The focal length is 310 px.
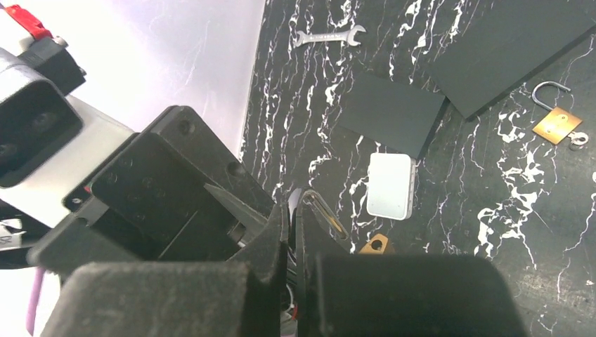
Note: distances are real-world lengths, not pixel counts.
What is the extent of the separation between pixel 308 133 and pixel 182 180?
1.630ft

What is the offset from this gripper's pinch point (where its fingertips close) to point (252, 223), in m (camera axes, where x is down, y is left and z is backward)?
(0.011, 0.017, -0.016)

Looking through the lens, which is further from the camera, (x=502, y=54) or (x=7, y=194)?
(x=502, y=54)

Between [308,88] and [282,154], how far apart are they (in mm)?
156

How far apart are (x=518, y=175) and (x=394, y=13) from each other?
0.327 metres

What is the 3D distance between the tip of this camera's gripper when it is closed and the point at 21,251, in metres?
0.174

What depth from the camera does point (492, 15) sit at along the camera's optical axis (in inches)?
15.73

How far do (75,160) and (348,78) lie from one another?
51.0 centimetres

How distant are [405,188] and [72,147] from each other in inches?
17.03

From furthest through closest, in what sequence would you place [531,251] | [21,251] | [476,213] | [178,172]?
[476,213], [531,251], [21,251], [178,172]

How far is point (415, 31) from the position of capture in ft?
1.616

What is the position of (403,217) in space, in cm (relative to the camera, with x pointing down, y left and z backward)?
(7.2, -16.4, -47.4)

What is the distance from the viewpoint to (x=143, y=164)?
5.71 inches

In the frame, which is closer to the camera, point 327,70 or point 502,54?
point 502,54

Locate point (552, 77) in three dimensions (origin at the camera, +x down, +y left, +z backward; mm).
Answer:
(-117, -316, -374)

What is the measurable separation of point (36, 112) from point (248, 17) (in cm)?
76.3

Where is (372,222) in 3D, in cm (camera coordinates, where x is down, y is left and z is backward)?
(8.9, -12.9, -53.4)

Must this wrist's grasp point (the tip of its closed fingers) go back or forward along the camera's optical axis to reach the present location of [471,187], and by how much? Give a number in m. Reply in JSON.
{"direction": "forward", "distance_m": 0.282}

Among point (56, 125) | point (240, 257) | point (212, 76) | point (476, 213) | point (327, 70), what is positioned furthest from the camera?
point (212, 76)

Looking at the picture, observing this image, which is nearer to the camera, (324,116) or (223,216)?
(223,216)

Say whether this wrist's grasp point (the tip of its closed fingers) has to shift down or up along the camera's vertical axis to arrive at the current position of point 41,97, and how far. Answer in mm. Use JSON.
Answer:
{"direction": "up", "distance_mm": 46}

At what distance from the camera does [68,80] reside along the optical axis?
0.131 meters

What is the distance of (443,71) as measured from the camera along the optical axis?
17.23 inches

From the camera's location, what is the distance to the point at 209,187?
15.7 centimetres

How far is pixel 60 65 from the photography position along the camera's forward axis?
0.124 m

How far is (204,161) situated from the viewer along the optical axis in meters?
0.154

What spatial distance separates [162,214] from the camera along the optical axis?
149 mm
